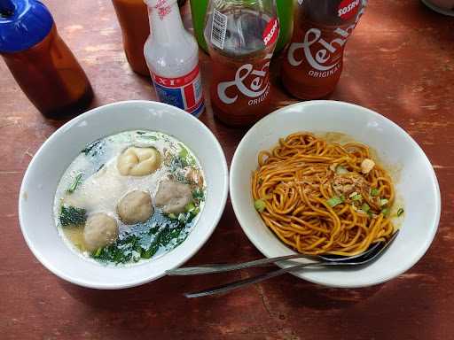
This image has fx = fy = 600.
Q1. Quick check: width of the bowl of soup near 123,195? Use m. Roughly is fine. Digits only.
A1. 0.18

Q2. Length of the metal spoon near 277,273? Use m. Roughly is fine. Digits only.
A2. 0.17

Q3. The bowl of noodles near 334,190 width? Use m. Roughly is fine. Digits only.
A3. 0.18

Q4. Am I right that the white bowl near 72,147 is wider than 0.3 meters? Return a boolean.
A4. False

